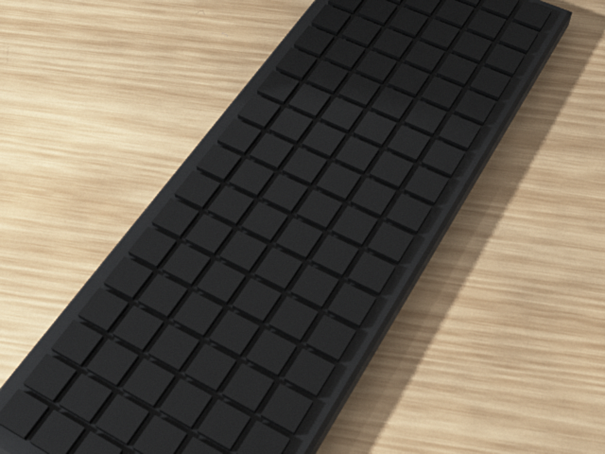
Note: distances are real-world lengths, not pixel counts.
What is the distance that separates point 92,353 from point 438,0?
0.893ft

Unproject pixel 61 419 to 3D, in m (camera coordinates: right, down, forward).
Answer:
(-0.100, 0.080, 0.397)

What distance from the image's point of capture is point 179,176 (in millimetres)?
470

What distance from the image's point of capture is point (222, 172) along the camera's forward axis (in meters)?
0.47

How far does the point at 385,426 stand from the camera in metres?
0.41

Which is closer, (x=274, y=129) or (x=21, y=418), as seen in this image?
(x=21, y=418)

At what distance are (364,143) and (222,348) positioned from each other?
0.425 feet

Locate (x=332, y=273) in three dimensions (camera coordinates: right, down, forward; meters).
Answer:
(0.014, 0.021, 0.438)

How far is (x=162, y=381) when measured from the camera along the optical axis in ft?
1.33

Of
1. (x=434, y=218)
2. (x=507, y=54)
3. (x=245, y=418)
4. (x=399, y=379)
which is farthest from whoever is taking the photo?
(x=507, y=54)

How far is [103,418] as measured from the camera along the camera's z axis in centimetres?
39.7

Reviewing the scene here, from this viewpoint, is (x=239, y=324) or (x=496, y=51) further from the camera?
(x=496, y=51)

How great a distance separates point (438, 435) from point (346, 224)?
0.11 m

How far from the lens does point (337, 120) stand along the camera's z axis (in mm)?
485

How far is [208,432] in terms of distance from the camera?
393 mm

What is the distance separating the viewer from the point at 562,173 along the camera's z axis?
48.6 centimetres

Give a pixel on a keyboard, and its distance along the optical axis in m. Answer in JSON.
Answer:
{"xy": [285, 236], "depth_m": 0.446}

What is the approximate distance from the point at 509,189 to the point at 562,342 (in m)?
0.09
